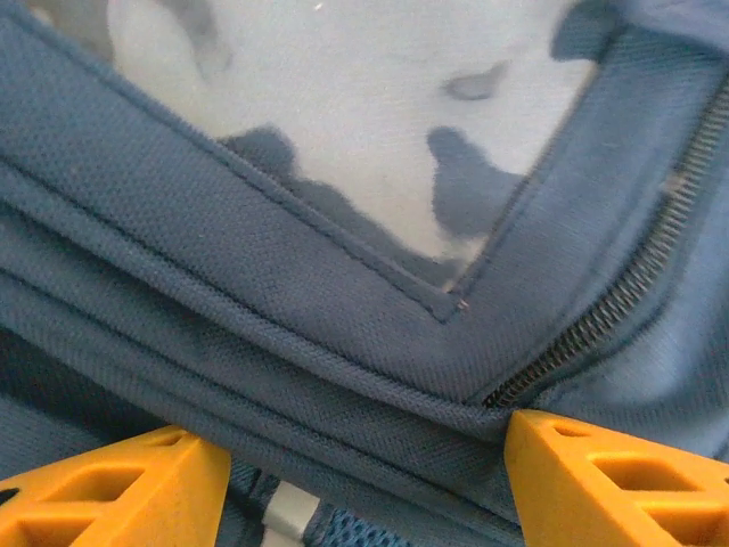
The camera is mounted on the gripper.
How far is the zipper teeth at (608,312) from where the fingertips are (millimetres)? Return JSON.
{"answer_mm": 57}
